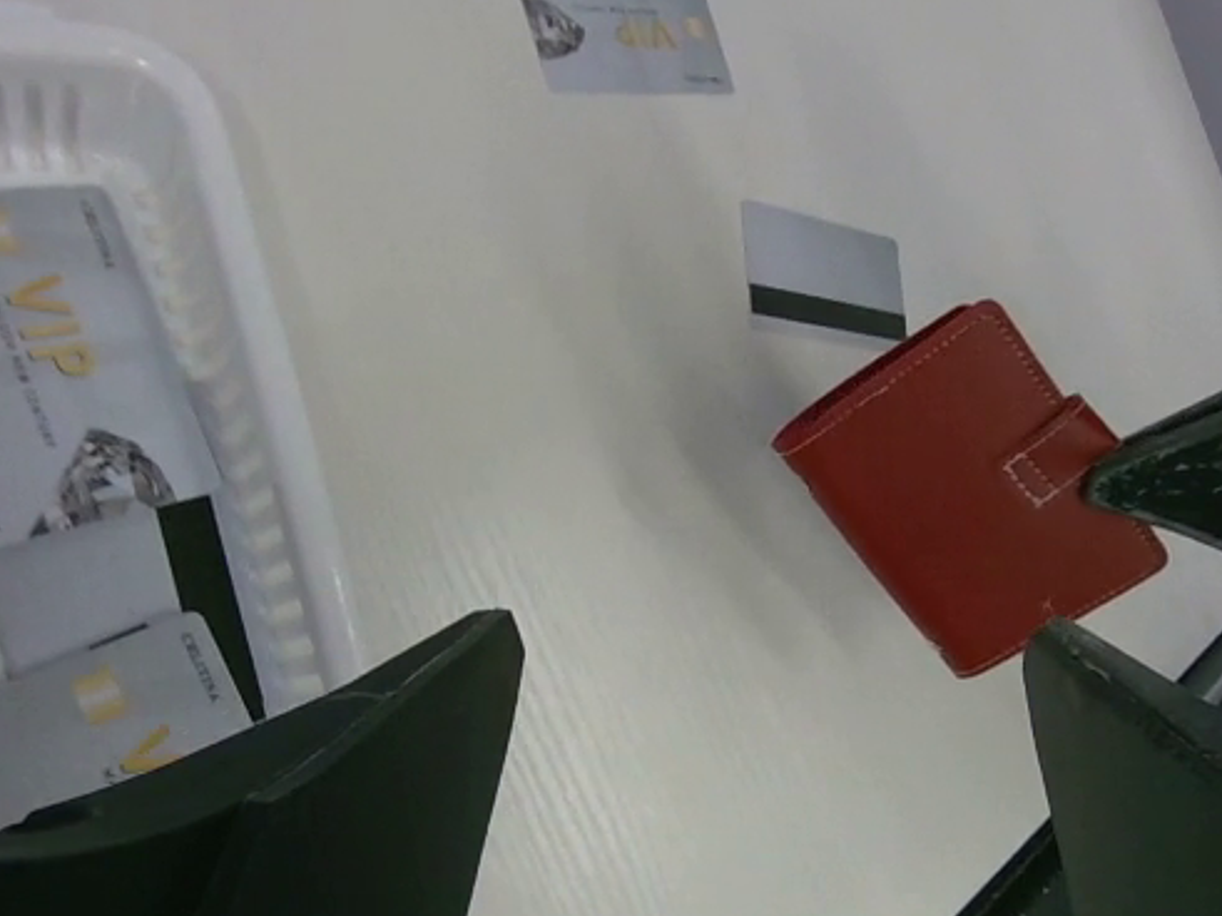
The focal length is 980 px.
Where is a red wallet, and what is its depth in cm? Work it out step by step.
Pixel: (949, 454)
Endpoints: (879, 359), (1079, 613)
Apparent size = sqrt((1079 - 879)^2 + (613 - 359)^2) = 323 px
Real size: about 10.1 cm
Distance = focal length * real size / apparent size = 980 * 10.1 / 323 = 30.6 cm
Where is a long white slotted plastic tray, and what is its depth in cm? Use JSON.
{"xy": [58, 103], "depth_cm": 22.8}
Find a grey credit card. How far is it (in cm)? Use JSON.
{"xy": [615, 23], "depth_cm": 36.0}
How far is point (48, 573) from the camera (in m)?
0.22
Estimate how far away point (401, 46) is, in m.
0.31
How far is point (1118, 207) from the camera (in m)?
0.56
